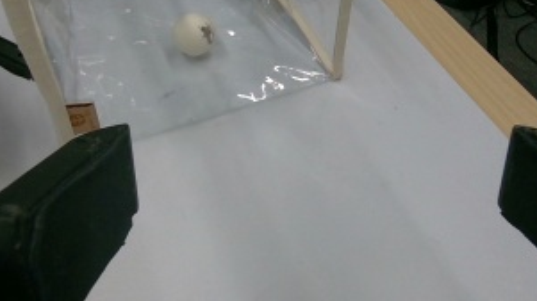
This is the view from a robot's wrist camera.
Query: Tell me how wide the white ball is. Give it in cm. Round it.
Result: My estimate is 4 cm.
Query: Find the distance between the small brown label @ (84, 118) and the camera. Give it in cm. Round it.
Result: Close to 27 cm.
